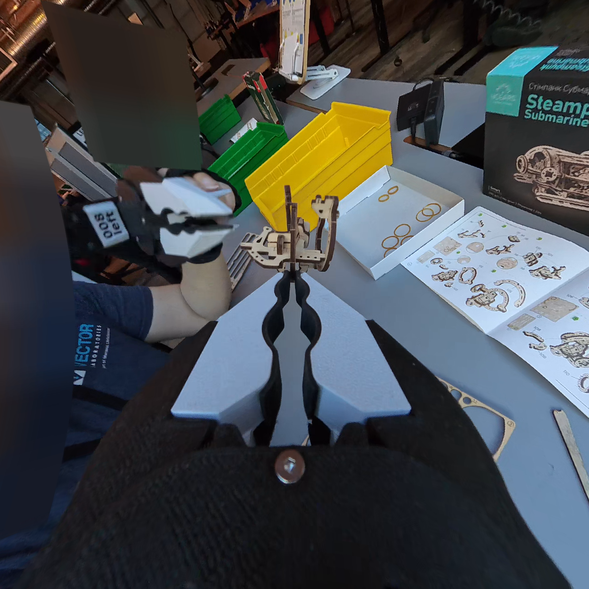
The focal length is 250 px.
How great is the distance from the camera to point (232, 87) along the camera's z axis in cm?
152.5

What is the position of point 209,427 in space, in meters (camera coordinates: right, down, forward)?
(-0.021, 0.033, 0.061)

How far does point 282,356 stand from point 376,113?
48.8 centimetres

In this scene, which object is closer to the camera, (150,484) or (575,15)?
(150,484)

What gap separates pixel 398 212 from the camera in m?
0.45

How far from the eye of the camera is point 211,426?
2.43 inches

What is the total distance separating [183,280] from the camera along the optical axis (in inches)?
17.66

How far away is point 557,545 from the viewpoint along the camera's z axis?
199 mm

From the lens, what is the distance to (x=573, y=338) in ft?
0.81

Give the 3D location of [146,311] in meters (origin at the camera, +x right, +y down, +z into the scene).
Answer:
(-0.262, 0.031, 0.436)

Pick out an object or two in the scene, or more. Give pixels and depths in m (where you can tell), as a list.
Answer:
- dark kit box [538, 133]: 0.262 m
- wooden model assembly [293, 242]: 0.130 m
- grey table [398, 334]
- yellow bin [321, 162]

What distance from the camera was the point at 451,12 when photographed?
2.26m

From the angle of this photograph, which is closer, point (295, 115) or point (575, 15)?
point (295, 115)

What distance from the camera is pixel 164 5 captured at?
4341mm

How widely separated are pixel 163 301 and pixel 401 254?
1.384 feet

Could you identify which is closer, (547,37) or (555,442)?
(555,442)

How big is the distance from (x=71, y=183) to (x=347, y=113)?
0.73 m

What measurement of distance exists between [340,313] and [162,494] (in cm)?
7.4
